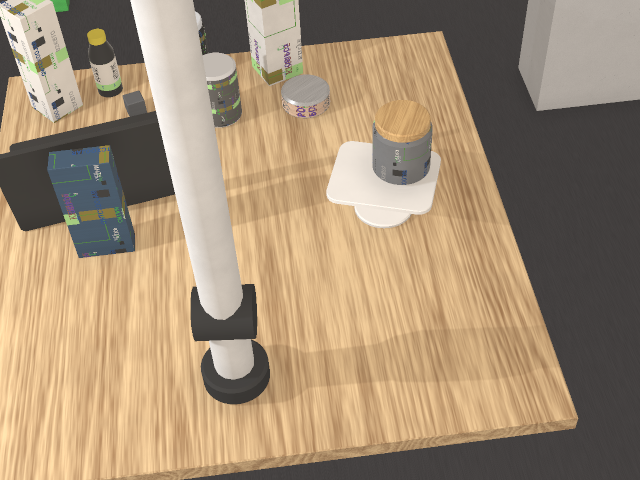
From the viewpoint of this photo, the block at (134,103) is 1.62 m away.
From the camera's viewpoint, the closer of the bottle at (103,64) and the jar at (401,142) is the jar.
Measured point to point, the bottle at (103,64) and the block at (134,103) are 0.09 m apart.
